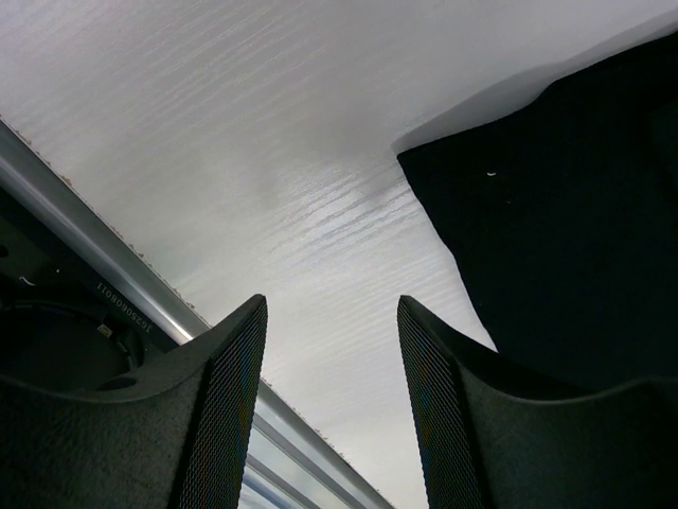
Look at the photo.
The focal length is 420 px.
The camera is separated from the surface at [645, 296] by 0.198m.
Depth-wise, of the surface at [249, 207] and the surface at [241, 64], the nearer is the surface at [241, 64].
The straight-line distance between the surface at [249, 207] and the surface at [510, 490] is 0.134m.
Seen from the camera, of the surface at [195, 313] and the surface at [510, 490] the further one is the surface at [195, 313].
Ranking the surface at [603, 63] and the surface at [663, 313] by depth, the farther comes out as the surface at [663, 313].
